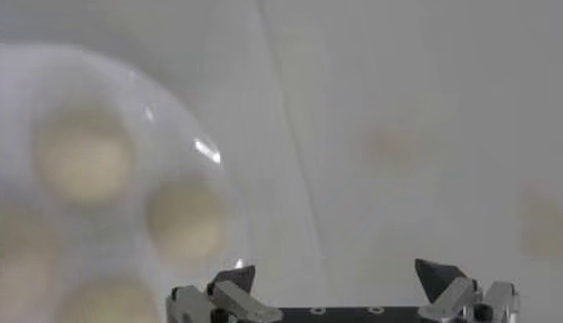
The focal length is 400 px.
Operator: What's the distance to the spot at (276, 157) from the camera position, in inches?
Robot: It's roughly 23.7in from the lens.
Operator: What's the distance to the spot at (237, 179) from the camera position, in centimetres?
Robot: Somewhere near 52.4cm.
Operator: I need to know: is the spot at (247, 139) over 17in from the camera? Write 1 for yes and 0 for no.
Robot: 1
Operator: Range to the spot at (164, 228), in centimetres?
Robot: 41.2cm or so.
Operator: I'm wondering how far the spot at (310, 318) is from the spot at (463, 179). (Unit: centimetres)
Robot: I get 44.0cm.
